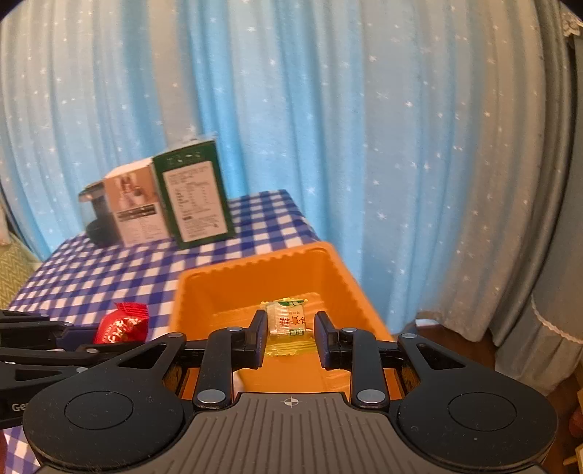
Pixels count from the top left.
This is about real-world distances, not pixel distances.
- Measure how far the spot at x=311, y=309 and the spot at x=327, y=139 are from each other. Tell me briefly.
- ~0.570 metres
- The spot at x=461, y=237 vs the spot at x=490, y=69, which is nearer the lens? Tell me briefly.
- Closer: the spot at x=490, y=69
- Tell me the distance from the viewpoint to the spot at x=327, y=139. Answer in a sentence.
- The camera is 0.751 metres from the spot at x=327, y=139.
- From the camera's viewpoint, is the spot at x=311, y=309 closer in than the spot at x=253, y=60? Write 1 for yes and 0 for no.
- 1
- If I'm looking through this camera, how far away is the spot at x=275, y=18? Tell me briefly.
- About 0.520 metres.
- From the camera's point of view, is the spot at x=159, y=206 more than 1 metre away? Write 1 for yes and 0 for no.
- 0
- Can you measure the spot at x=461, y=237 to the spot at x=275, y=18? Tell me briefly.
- 0.972 metres
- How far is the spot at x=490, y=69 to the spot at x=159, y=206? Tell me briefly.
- About 1.054 metres.
